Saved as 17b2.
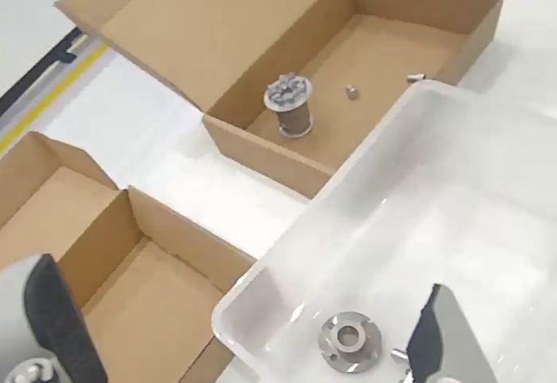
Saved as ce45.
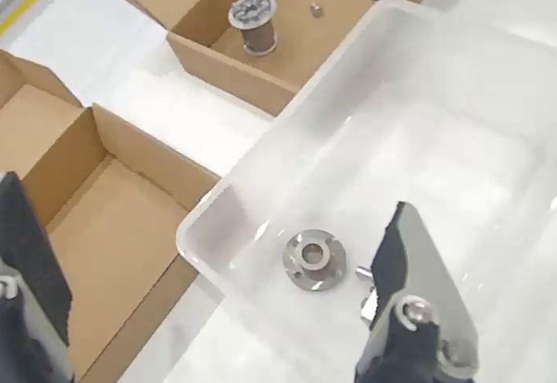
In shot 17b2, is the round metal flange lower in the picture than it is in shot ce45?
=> yes
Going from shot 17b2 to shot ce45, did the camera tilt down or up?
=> down
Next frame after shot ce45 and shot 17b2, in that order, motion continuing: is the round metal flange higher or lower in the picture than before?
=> lower
